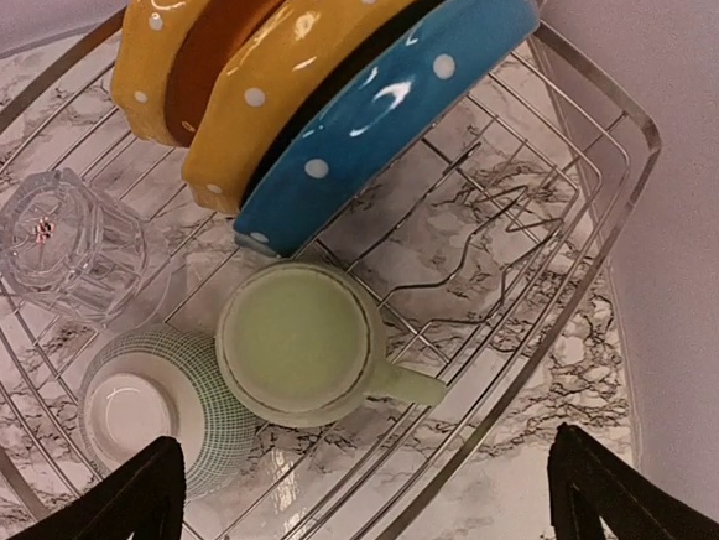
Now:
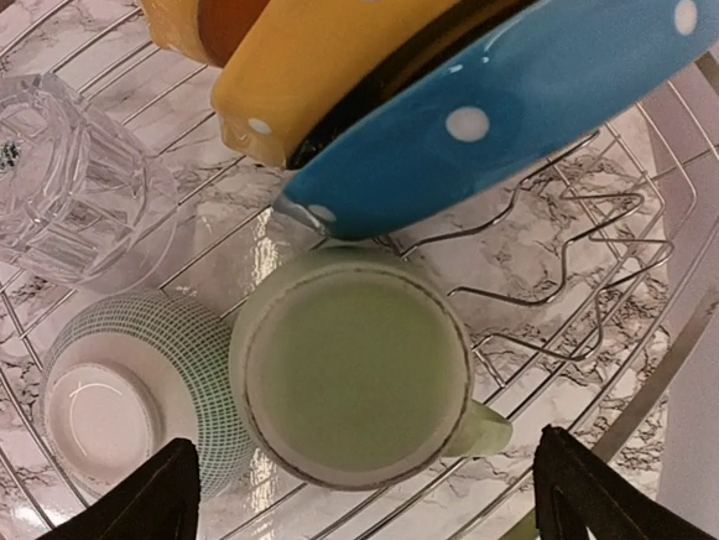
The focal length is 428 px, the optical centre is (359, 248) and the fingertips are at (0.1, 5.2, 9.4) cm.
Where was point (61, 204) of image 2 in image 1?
[88, 259]
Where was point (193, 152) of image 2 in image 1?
[177, 215]
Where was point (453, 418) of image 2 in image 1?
[362, 357]
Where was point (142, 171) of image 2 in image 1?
[141, 233]
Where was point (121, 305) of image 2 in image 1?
[136, 335]
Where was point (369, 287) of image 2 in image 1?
[293, 278]
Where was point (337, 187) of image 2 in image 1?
[262, 218]
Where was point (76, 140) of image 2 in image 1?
[94, 214]
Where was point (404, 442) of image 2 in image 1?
[332, 379]
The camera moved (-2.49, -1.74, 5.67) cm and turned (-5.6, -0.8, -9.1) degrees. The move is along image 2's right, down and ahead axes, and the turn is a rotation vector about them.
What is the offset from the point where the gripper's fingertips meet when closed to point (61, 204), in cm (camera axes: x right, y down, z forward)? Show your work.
In image 1: (88, 259)
Lens distortion: large, but it has little effect on this depth
Corrected for the turn = (88, 259) rotated by (5.6, 0.8, 9.1) degrees = (99, 175)
Shift in x = 99 − 61 = 38 px
Pixels from centre = 99 − 359 = -260 px
Depth = (focal length × move right − pixels from centre × move ahead) ÷ shift = (428 × (-2.49) − (-260) × 5.67) ÷ 38 = (-1065.72 − (-1474.2)) ÷ 38 = 408.48 ÷ 38 = 10.7 cm
Right of the camera ≈ -9.0 cm
Down from the camera ≈ -1.3 cm
Offset = (right, down, depth) − fingertips = (-9.0, -1.3, 10.7) − (0.1, 5.2, 9.4) = (-9.1, -6.5, 1.3) cm
Between the fingers? no
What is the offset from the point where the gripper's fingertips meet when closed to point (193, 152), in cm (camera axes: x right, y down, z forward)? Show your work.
In image 1: (177, 215)
Lens distortion: small
Corrected for the turn = (177, 215) rotated by (5.6, 0.8, 9.1) degrees = (192, 145)
Shift in y = 145 − 152 = -7 px, too small to triangulate
Depth by eye ≈ 23.2 cm
Right of the camera ≈ -9.6 cm
Down from the camera ≈ -5.6 cm
Offset = (right, down, depth) − fingertips = (-9.6, -5.6, 23.2) − (0.1, 5.2, 9.4) = (-9.7, -10.8, 13.8) cm
Between the fingers? no
